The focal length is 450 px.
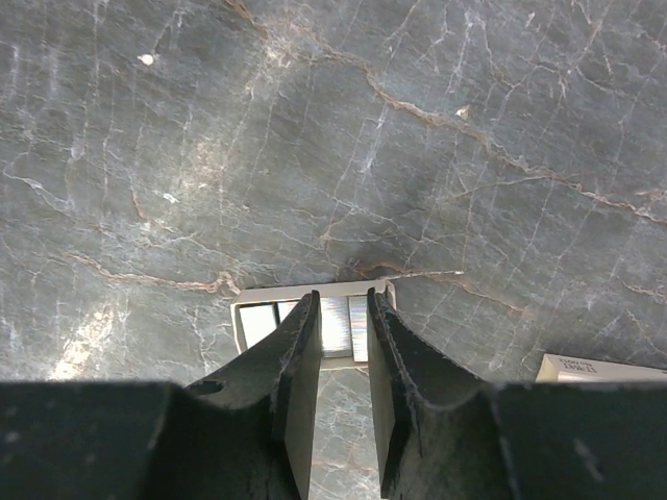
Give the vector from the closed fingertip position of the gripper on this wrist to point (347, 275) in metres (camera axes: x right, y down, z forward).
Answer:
(0.002, -0.008, 0.018)

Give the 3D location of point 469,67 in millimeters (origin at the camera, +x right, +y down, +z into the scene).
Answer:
(43, -58, 142)

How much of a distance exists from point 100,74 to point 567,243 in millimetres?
171

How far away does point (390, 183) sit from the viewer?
0.156m

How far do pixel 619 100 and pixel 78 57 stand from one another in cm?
17.8

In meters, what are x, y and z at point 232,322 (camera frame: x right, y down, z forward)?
(-0.039, 0.029, 0.179)

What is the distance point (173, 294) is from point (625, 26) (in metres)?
0.179

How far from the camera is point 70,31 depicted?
150 millimetres

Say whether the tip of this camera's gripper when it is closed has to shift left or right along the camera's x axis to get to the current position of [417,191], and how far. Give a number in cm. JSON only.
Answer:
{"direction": "right", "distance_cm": 2.6}

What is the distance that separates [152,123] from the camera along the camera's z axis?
15.7 cm

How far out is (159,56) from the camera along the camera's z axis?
15.0 centimetres

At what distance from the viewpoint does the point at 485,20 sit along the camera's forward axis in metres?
0.137

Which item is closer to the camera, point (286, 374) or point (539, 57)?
point (286, 374)

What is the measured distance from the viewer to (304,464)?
0.307 ft

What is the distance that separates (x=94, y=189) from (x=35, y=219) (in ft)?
0.092

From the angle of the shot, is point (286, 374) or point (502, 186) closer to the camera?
point (286, 374)

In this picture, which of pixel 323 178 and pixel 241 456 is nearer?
pixel 241 456

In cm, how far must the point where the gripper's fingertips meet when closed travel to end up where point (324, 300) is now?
1.9

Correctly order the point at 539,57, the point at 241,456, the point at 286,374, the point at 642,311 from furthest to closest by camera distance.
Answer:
the point at 642,311 → the point at 539,57 → the point at 286,374 → the point at 241,456

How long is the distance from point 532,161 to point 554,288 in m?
0.048

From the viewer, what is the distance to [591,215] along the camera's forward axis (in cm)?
15.2

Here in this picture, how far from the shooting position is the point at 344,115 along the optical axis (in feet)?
0.493

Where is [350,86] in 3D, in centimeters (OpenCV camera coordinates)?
(0.6, -5.3, 14.7)

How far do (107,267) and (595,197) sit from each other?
0.180 metres

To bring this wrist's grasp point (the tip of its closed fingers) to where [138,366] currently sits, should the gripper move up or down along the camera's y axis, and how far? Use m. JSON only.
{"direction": "down", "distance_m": 0.031}

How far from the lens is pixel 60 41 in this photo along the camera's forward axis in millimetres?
152

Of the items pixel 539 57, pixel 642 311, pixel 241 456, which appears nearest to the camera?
pixel 241 456
